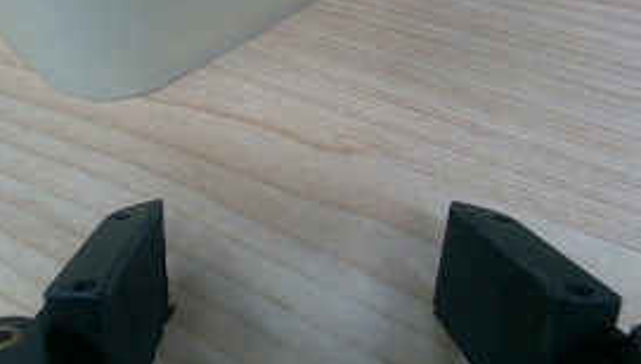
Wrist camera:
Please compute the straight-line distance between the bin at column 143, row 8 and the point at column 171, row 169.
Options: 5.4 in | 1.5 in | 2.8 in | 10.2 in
1.5 in
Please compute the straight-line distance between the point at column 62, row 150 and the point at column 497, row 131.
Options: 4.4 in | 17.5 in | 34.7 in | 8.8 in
4.4 in
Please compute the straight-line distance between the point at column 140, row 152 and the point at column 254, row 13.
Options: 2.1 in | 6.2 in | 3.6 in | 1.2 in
2.1 in
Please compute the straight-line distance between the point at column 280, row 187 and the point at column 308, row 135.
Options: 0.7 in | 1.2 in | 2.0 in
0.7 in
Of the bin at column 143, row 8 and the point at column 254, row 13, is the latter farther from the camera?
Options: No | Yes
Yes
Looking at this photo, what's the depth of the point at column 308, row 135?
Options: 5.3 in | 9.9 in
5.3 in
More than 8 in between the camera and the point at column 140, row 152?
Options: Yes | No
No
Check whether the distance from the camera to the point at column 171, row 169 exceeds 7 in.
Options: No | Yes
No
